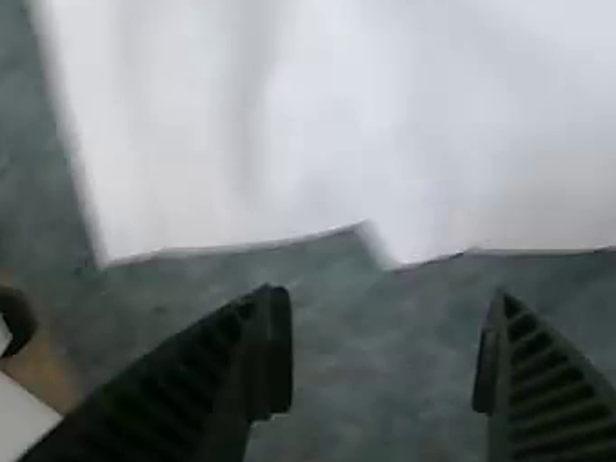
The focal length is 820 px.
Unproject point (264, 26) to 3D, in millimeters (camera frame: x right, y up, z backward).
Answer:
(-11, 51, -202)

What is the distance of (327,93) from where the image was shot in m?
0.21

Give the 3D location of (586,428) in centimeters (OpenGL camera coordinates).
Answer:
(3.3, -2.3, -9.7)

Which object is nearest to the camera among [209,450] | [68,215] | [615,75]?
[209,450]

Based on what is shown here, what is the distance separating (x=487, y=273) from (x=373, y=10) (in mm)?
83

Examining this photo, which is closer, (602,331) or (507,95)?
(507,95)

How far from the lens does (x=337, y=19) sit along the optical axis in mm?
200

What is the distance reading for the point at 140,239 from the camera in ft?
0.76

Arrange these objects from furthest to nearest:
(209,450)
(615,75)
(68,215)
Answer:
(68,215)
(615,75)
(209,450)

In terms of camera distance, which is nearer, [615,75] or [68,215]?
[615,75]

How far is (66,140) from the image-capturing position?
219 mm

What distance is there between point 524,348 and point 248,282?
0.13m

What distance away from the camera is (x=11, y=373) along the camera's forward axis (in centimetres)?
25.7

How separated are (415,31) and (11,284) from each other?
0.14 meters

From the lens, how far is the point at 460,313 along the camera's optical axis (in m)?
0.24

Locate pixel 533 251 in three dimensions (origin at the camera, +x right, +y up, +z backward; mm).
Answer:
(63, -6, -229)

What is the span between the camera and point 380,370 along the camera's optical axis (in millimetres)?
250

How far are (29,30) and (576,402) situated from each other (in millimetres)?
162

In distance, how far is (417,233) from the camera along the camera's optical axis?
0.746ft

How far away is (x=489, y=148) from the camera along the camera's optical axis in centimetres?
21.4

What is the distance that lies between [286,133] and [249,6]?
35mm

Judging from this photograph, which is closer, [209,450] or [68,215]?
[209,450]

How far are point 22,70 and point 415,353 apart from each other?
0.443 ft
